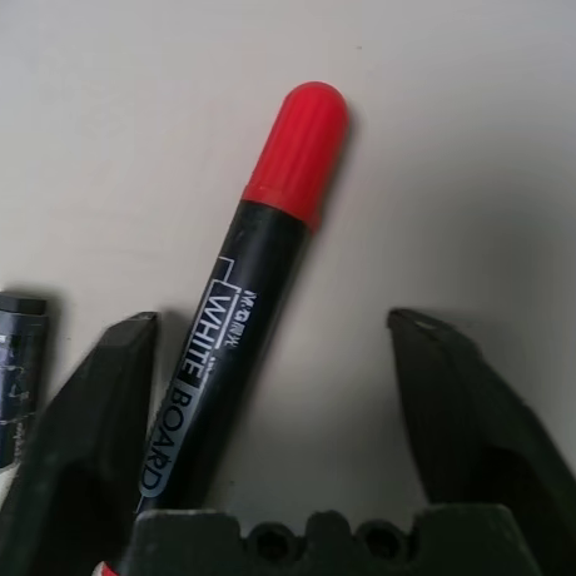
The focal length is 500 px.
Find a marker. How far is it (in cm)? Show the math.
Position in the image: (276, 218)
Opposite edges: (205, 288), (277, 316)
Apparent size = √((277 − 205)² + (316 − 288)²) = 77 px
Actual size ≈ 1.8 cm
Depth = focal length × actual size ÷ apparent size = 500 × 1.8 ÷ 77 = 11.7 cm
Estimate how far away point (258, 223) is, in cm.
11.0
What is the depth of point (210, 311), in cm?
11.0
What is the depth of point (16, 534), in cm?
6.4
